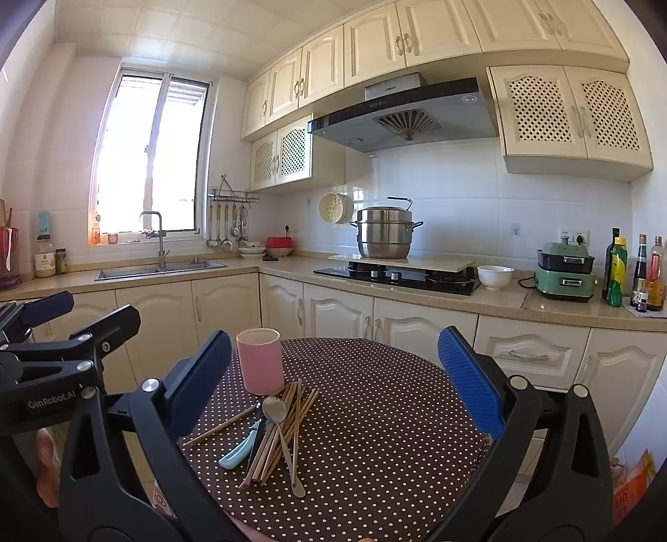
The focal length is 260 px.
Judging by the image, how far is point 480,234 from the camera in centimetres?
116.5

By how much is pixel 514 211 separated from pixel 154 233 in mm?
2090

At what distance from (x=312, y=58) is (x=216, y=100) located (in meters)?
0.897

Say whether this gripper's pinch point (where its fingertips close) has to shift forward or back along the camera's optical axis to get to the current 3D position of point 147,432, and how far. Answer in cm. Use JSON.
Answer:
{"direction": "back", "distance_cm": 8.6}

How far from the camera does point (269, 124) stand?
5.321 ft

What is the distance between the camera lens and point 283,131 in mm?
1672

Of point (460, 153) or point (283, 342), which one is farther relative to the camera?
point (460, 153)

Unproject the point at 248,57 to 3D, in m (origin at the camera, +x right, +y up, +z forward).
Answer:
(-0.675, 1.538, 1.459)

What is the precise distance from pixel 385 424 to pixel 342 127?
1.248m

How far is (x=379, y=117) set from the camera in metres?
1.084

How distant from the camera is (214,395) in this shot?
0.376m

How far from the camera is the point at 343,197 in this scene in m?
1.706

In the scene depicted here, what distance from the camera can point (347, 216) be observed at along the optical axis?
1.725 metres

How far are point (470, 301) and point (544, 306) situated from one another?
0.836 ft

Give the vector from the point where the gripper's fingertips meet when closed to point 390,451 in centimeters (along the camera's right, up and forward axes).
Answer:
(7.3, -22.7, 14.2)

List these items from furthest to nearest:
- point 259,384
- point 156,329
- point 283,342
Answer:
point 156,329 → point 283,342 → point 259,384

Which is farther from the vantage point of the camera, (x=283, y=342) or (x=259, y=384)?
(x=283, y=342)

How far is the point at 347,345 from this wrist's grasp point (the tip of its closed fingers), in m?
0.536

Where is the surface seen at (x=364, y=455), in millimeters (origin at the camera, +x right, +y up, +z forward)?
(38, -263, 266)

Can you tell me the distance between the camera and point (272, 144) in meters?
1.771

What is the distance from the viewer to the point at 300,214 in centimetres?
204.9

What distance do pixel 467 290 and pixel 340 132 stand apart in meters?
0.992

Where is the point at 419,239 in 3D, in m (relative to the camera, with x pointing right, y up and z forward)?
(0.470, 0.102, 1.403)

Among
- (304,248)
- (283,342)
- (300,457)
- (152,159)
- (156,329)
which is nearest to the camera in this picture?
(300,457)

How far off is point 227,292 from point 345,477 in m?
1.266

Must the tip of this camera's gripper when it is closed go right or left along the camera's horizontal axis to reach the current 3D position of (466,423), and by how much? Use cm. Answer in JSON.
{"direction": "right", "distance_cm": 20.6}
